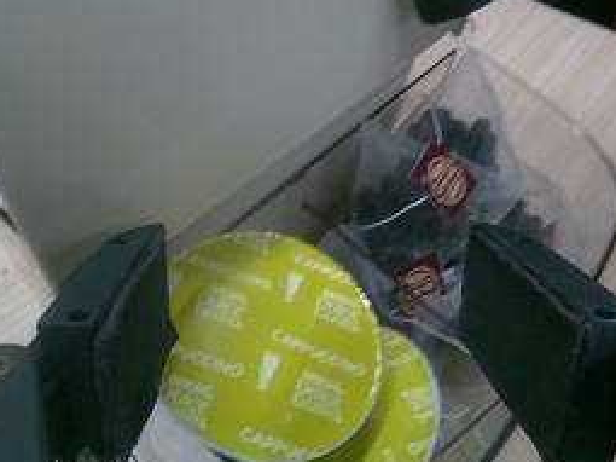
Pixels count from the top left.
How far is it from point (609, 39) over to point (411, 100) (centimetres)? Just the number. 38.0
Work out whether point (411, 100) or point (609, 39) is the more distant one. point (609, 39)
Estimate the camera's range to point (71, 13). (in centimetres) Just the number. 7.3
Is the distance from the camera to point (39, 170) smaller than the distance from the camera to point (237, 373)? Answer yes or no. Yes
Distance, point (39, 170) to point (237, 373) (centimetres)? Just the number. 5.5
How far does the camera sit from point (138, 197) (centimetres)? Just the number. 9.5
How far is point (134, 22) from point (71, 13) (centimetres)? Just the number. 1.1
